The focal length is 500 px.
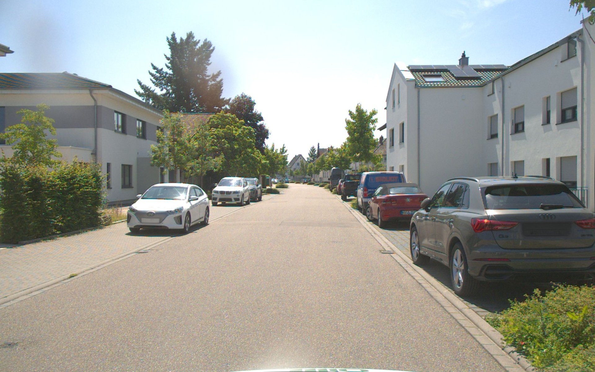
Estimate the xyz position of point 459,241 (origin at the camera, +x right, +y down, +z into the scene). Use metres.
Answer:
(2.28, 0.81, 7.28)

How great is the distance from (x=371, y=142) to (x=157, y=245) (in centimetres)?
1664

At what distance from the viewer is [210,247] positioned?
12.3 metres

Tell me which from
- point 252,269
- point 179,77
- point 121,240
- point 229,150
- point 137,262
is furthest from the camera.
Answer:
point 179,77

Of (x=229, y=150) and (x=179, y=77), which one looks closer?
(x=229, y=150)

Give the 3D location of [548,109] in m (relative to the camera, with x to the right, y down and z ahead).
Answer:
(12.10, -3.44, 24.57)

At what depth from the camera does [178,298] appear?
689cm

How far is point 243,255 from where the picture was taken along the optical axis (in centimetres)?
1076

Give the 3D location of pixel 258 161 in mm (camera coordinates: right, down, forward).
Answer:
(-4543, -2118, 51560)

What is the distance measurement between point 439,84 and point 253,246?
2473 centimetres

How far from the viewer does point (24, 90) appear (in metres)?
27.6

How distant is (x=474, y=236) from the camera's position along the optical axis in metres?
6.55

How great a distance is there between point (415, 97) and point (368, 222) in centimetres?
1676

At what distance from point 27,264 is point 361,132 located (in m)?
20.9

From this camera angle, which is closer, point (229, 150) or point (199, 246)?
point (199, 246)

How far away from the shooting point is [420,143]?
33226mm

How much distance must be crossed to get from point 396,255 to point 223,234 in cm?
610

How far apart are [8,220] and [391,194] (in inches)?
460

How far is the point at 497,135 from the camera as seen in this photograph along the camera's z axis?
3159cm

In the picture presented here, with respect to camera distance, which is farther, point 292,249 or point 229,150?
point 229,150

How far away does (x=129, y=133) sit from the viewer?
107ft

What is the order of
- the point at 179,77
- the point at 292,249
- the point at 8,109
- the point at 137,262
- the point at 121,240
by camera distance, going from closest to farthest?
the point at 137,262, the point at 292,249, the point at 121,240, the point at 8,109, the point at 179,77

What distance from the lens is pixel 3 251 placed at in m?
11.4
